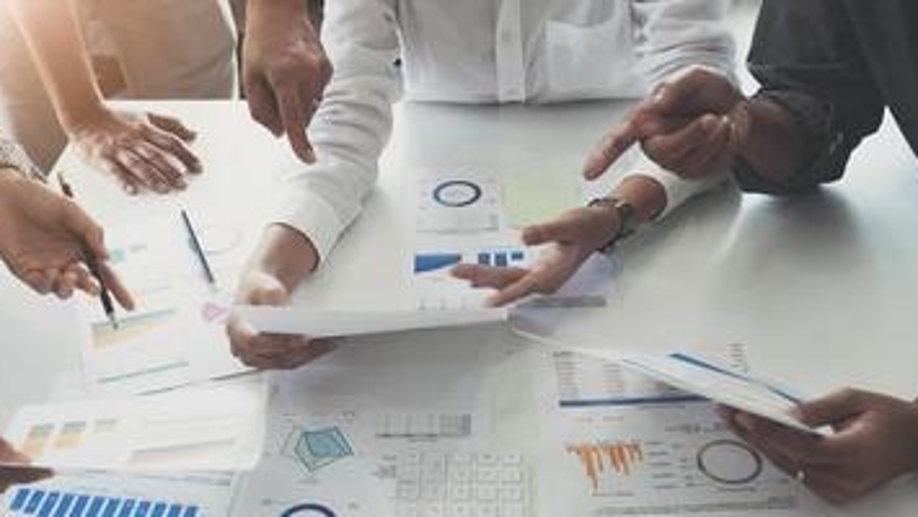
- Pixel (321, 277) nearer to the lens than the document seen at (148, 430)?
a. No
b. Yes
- a
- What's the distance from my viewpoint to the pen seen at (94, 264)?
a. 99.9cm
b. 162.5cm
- b
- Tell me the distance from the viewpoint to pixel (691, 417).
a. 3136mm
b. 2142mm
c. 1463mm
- c
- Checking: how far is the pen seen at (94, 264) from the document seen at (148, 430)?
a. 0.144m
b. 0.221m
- b
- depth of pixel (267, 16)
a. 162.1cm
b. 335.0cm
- a
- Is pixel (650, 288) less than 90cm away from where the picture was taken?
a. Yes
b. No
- b
